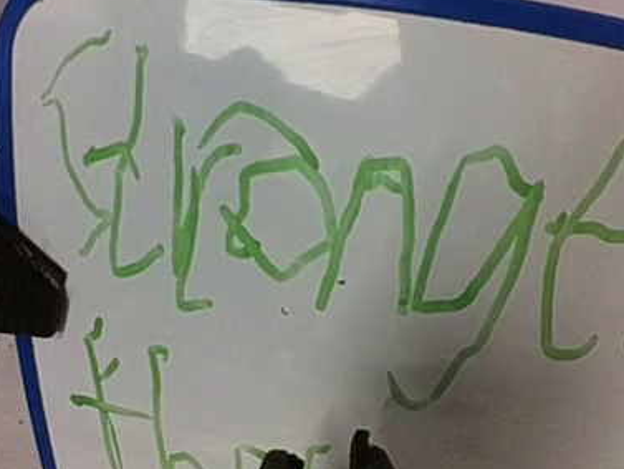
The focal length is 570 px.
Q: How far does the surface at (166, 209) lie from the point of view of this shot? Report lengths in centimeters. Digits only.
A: 12.2
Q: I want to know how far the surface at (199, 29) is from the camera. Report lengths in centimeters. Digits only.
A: 10.7
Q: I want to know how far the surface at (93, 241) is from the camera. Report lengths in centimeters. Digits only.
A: 13.0
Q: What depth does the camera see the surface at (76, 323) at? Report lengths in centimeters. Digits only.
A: 14.0
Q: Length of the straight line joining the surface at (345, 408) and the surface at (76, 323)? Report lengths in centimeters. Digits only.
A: 7.2
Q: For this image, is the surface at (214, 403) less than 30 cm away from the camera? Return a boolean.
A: True
